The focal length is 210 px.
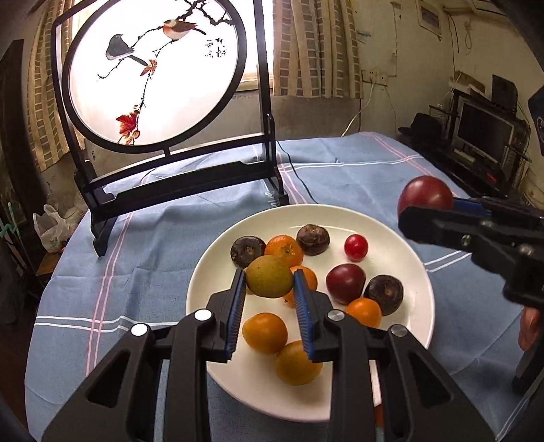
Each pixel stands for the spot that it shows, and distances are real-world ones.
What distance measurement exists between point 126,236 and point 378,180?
1.639ft

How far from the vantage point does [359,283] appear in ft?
0.60

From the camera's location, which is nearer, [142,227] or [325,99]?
[142,227]

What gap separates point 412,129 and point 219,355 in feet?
4.40

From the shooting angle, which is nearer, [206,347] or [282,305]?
[206,347]

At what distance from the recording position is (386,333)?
0.06 meters

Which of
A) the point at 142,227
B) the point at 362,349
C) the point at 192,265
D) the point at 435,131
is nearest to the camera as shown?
the point at 362,349

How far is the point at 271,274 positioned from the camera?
4.38 inches

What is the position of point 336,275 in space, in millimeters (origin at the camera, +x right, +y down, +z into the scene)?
(62, 52, 192)

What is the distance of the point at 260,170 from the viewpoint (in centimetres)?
36.4

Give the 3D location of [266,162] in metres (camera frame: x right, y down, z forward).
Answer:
(-0.009, -0.101, 0.358)

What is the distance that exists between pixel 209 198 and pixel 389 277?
0.32 metres

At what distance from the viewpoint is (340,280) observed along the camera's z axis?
186mm

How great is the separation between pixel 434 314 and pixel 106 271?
1.388 feet

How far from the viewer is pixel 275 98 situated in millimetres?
895

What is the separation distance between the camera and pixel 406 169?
1.404 feet

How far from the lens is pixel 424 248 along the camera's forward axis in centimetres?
25.2

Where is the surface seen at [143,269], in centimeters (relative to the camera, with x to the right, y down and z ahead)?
(-17.3, 6.6, 24.2)

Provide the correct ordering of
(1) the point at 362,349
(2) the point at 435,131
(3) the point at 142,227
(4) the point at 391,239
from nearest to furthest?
(1) the point at 362,349
(4) the point at 391,239
(3) the point at 142,227
(2) the point at 435,131

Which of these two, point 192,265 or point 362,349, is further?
point 192,265

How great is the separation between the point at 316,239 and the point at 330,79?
824 millimetres

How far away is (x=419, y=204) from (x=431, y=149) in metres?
1.19

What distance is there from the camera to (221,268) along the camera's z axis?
0.754 feet
